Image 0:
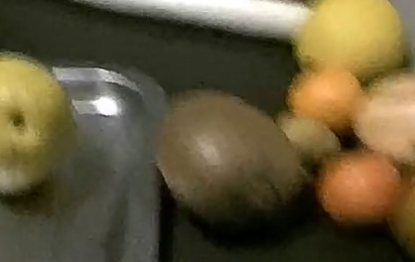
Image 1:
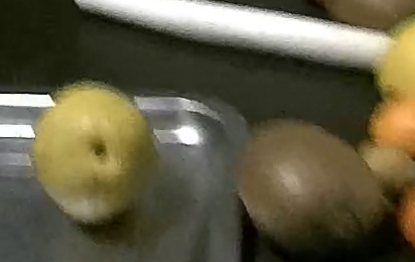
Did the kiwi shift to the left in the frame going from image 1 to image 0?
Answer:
yes
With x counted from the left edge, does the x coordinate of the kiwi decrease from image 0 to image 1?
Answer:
no
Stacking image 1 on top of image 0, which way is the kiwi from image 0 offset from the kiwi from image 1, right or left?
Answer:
left
